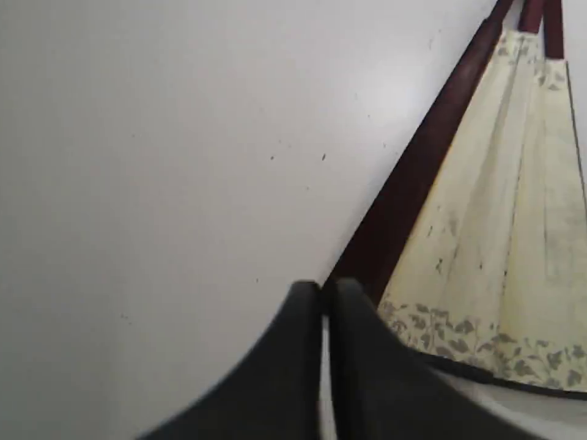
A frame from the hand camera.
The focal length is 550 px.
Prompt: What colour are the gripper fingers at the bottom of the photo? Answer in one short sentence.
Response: The gripper fingers are black.

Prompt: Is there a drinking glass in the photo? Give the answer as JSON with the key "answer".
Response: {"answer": "no"}

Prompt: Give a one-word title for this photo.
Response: Fan

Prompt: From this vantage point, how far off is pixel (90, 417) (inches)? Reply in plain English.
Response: Roughly 10.5 inches.

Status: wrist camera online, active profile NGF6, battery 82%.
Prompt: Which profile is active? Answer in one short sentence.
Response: The active profile is NGF6.

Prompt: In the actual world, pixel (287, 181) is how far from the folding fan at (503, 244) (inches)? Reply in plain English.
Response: 4.8 inches or so.

